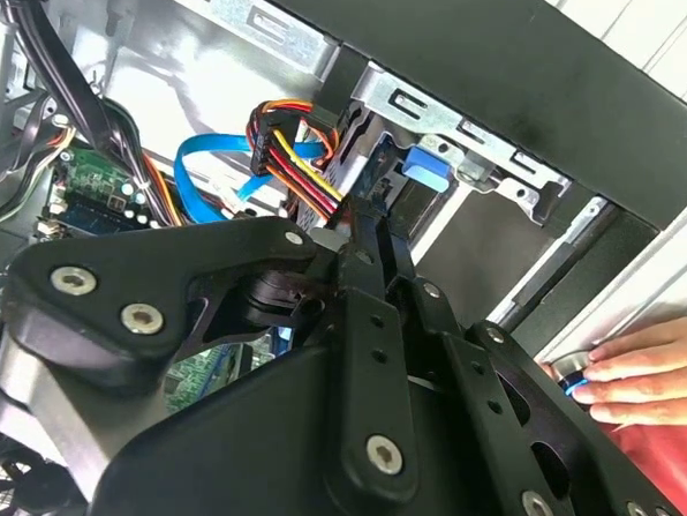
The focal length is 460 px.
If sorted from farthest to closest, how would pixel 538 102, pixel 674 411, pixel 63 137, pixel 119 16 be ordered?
pixel 674 411 → pixel 63 137 → pixel 119 16 → pixel 538 102

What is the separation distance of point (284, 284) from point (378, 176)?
0.262 ft

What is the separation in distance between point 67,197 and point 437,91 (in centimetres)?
28.0

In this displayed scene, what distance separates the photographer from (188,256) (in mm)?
87

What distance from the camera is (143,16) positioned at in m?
0.274

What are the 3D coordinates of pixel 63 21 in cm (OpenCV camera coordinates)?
(-13.9, -11.7, 22.2)

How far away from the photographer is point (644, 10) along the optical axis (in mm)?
285

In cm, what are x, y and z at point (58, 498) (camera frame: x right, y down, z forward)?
(-21.0, 17.7, 33.2)

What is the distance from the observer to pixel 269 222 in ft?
0.365

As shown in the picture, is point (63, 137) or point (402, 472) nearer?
point (402, 472)

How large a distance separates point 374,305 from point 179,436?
49 mm

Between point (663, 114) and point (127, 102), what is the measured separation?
29.8 centimetres

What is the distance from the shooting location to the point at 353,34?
0.416 ft

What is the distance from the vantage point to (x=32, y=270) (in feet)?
0.221

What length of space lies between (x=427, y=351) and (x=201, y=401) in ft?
0.186

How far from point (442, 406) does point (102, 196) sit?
30.4cm

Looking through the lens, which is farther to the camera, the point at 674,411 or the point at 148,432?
the point at 674,411

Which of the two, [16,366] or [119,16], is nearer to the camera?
[16,366]

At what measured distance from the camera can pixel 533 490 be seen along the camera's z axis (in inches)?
2.76

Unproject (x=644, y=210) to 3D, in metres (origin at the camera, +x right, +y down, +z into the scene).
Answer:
(0.106, -0.017, 0.160)

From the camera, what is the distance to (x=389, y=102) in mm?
142

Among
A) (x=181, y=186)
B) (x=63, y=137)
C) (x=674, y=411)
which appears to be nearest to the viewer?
(x=181, y=186)

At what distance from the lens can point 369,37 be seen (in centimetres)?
12.7
